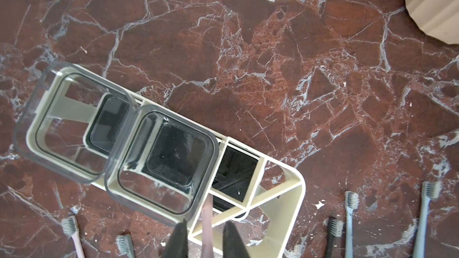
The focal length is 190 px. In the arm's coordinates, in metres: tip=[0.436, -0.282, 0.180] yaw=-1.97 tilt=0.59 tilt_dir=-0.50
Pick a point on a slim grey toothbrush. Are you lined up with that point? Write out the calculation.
Slim grey toothbrush: pixel (430, 187)
Spot straight below the gripper: (205, 232)
Error right in the image: about 0.324 m
Error up in the image: about -0.014 m, after correcting for the viewing angle (in raw pixels, the point is above the landing spot)
Image right, in the arm's axes = (cos(yaw), sin(yaw)) = (cos(-1.97), sin(-1.97)) = (-0.389, -0.921)
Image up, in the arm's axes = (-sin(yaw), cos(yaw)) = (0.921, -0.389)
Move = error right * image right + error up * image up = 0.324 * (-0.389, -0.921) + (-0.014) * (0.921, -0.389) = (-0.139, -0.293) m
Goal = tip + move = (0.436, -0.282) + (-0.139, -0.293) = (0.297, -0.575) m
Distance to move = sqrt((-0.139)^2 + (-0.293)^2) = 0.324 m
Lined up (within 0.02 m)? 0.324 >= 0.02, so no
